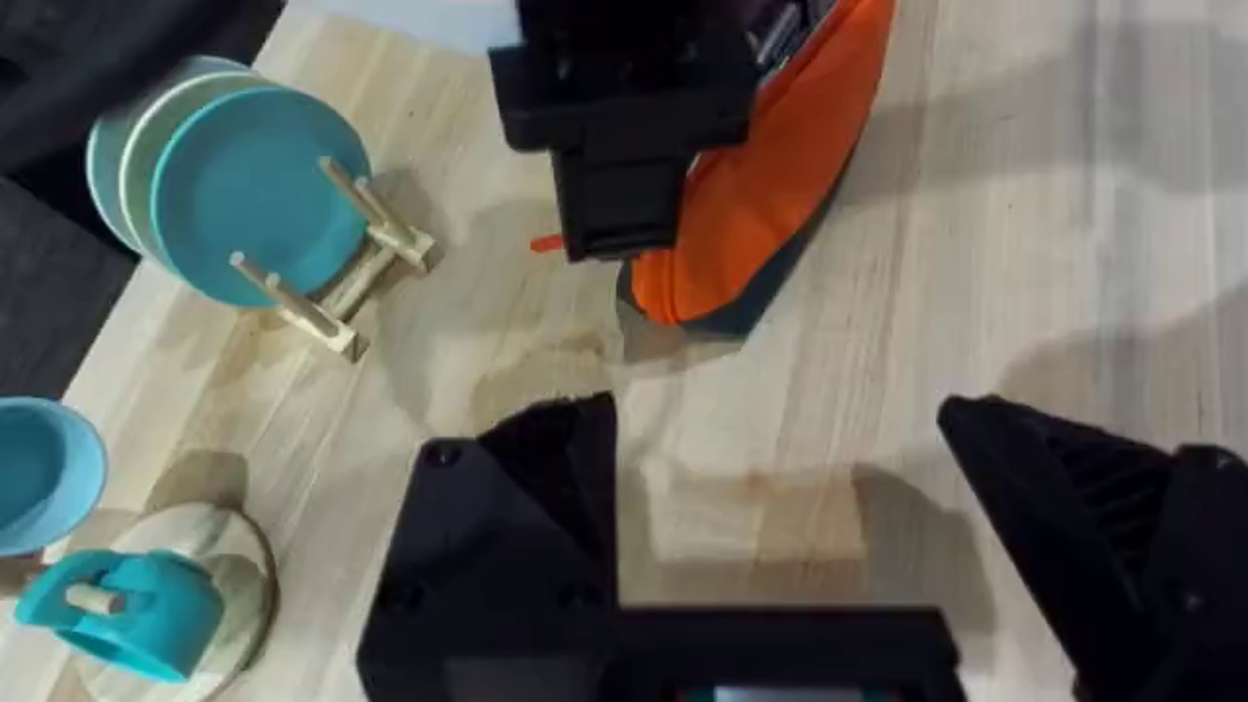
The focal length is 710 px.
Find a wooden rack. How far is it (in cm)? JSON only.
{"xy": [348, 299], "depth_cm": 40.4}
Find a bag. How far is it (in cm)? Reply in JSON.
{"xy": [780, 178], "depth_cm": 32.8}
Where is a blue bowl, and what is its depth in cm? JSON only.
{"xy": [30, 478], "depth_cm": 27.6}
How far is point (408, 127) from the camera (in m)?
0.460
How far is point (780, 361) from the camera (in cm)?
36.3
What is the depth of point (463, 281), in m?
0.408
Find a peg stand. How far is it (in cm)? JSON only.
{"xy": [94, 597], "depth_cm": 25.8}
